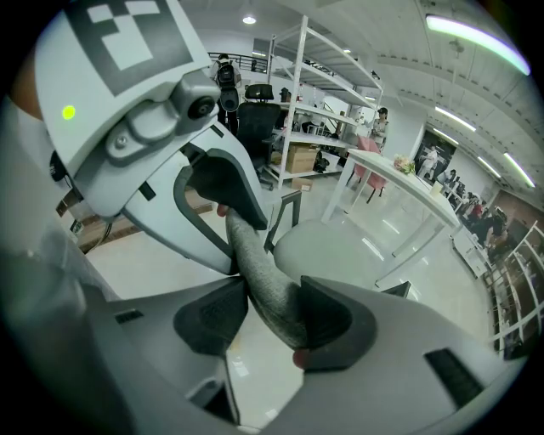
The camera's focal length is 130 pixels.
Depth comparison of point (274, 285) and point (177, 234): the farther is point (274, 285).
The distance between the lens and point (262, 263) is 4.1in.
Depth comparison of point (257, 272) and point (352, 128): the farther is point (352, 128).
